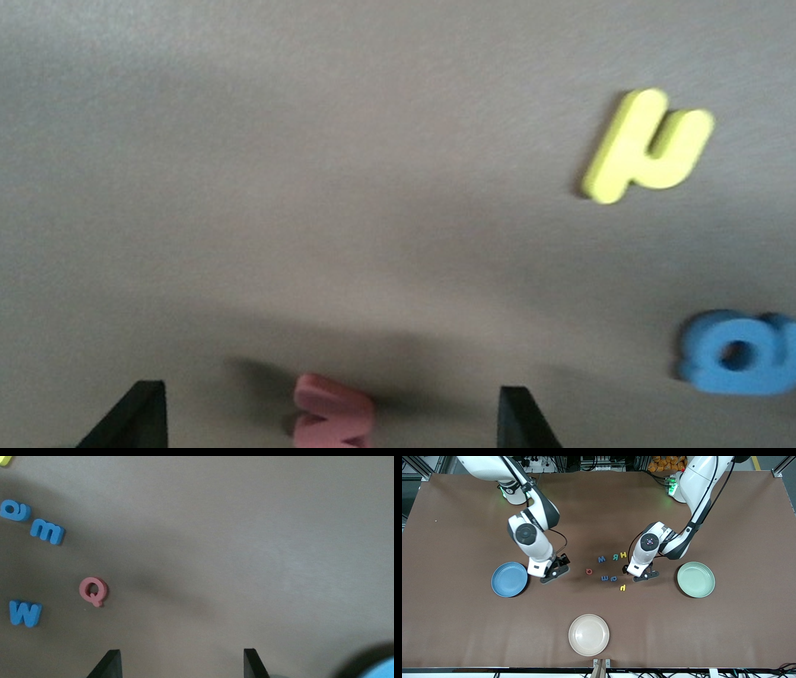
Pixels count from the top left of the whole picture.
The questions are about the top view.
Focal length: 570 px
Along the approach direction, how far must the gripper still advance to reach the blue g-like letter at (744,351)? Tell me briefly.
Roughly 7 millimetres ahead of the tips.
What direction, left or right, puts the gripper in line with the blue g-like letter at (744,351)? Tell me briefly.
Hmm, right.
